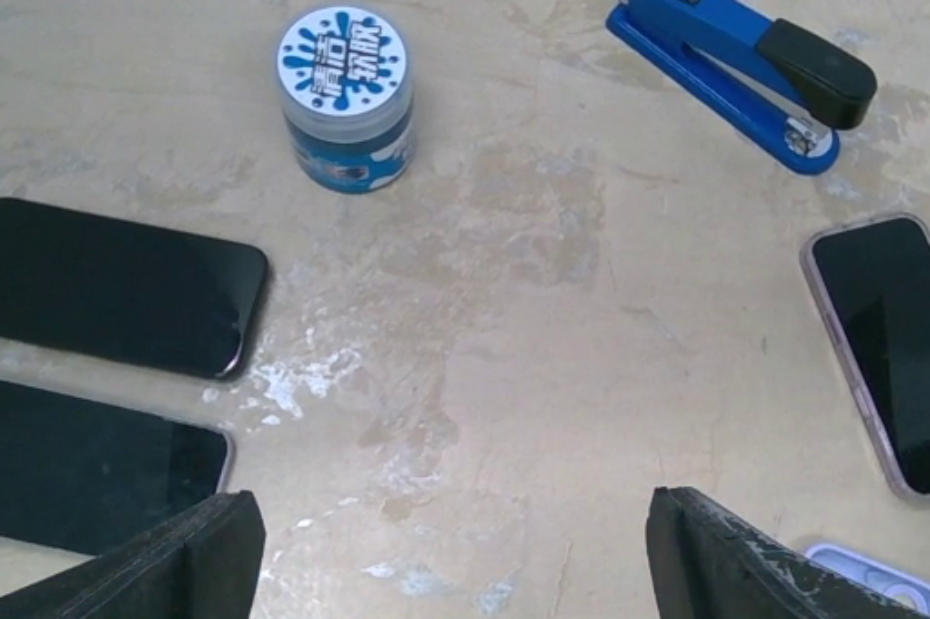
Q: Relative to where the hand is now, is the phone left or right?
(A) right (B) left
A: A
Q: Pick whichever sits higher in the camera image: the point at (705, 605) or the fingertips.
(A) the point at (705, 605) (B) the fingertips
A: B
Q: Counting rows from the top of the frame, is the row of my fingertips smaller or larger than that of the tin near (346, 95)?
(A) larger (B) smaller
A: A
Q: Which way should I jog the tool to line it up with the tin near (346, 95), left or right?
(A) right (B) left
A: B
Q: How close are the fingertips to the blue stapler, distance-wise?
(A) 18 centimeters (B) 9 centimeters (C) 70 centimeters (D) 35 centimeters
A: D
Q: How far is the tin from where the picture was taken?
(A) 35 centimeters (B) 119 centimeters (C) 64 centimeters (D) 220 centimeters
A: A
